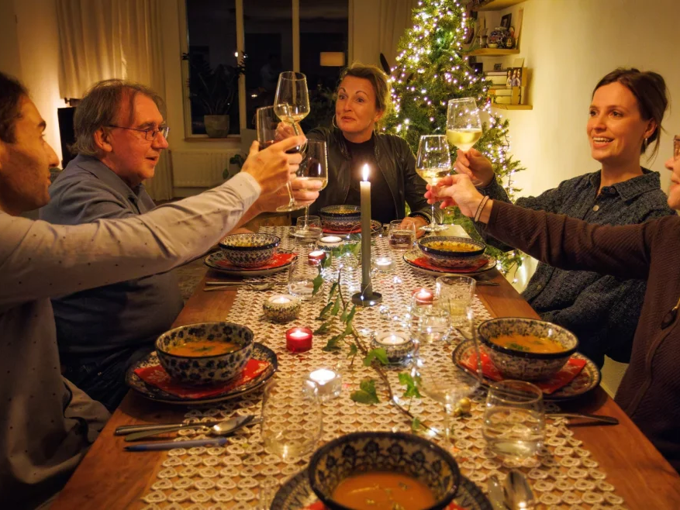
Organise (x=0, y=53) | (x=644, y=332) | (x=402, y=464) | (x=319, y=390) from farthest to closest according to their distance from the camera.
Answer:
(x=0, y=53) > (x=644, y=332) > (x=319, y=390) > (x=402, y=464)

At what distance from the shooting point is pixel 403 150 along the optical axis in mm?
3366

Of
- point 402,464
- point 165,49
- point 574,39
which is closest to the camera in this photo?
point 402,464

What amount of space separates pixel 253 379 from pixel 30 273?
44 cm

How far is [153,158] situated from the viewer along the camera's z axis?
6.70 feet

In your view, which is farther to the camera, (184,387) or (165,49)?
(165,49)

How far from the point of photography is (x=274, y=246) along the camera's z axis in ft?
6.41

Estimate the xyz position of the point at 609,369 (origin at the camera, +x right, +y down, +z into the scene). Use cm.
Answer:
(130, 55, 272)

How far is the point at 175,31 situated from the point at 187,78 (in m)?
0.59

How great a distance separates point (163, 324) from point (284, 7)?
6905 mm

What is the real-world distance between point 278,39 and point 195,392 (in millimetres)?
7502

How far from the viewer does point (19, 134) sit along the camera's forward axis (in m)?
1.19

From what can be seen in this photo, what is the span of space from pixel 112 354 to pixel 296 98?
0.94 meters

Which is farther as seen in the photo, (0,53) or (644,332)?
(0,53)

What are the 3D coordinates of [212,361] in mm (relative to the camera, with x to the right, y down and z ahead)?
(-235, 198, 1099)

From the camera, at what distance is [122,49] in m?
7.18

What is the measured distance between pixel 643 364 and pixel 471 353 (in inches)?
17.3

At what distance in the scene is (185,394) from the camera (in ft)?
3.63

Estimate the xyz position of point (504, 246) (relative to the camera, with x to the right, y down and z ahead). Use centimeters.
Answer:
(69, -4, 240)

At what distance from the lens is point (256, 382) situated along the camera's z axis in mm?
1144

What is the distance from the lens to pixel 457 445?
0.97m

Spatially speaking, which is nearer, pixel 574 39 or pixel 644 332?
pixel 644 332

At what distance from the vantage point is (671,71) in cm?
249
